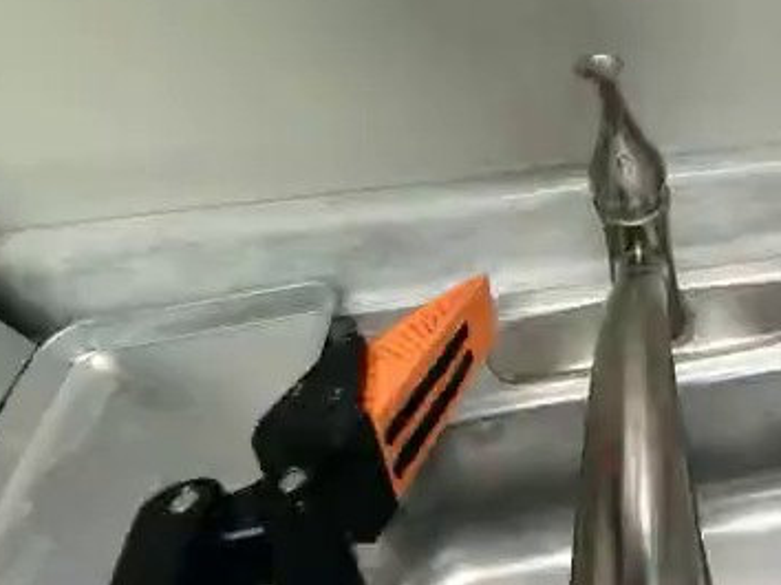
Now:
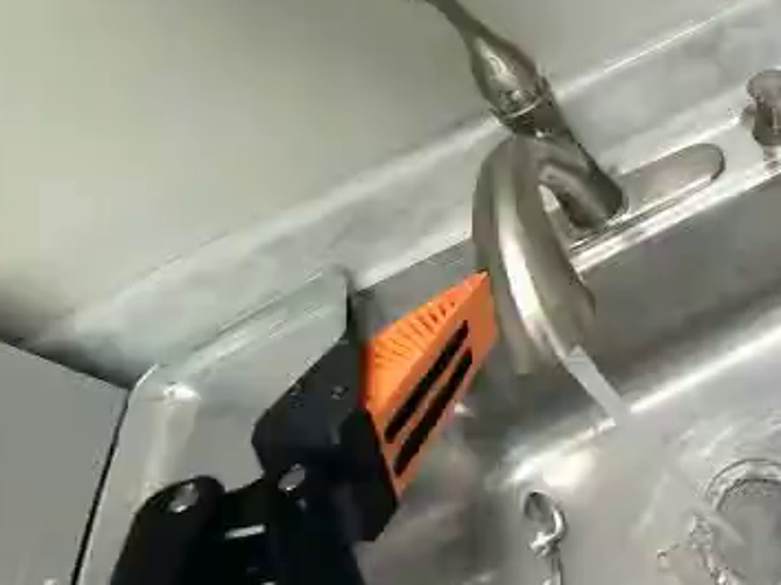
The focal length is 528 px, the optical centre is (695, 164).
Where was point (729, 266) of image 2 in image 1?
[766, 430]
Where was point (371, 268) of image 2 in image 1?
[367, 292]
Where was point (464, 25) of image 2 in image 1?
[613, 115]
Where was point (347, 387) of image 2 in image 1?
on the gripper
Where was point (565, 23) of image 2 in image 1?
[689, 110]
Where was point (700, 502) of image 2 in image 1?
out of view
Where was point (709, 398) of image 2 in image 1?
hidden
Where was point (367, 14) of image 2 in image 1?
[487, 37]
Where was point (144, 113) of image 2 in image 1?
[184, 60]
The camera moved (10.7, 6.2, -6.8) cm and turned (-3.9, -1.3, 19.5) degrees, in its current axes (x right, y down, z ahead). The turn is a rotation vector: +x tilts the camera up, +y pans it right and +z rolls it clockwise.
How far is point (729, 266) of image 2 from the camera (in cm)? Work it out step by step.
Match in image 1: (766, 430)
Lens distortion: small
With the camera's turn undone = (766, 430) rotated by (3.9, 1.3, -19.5) degrees = (853, 349)
Parallax in x = 853 - 729 = 124 px
Pixels from centre = 853 - 695 = 158 px
Depth = (focal length * move right - pixels from centre * move ahead) / parallax = (528 * 10.7 - 158 * (-6.8)) / 124 = (5649.6 - (-1074.4)) / 124 = 6724 / 124 = 54.2 cm
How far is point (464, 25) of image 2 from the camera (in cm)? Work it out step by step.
Match in image 1: (613, 115)
Lens distortion: small
With the camera's turn undone = (613, 115) rotated by (3.9, 1.3, -19.5) degrees = (607, 108)
Parallax in x = 607 - 464 = 143 px
Pixels from centre = 607 - 695 = -88 px
Depth = (focal length * move right - pixels from centre * move ahead) / parallax = (528 * 10.7 - (-88) * (-6.8)) / 143 = (5649.6 - 598.4) / 143 = 5051.2 / 143 = 35.3 cm
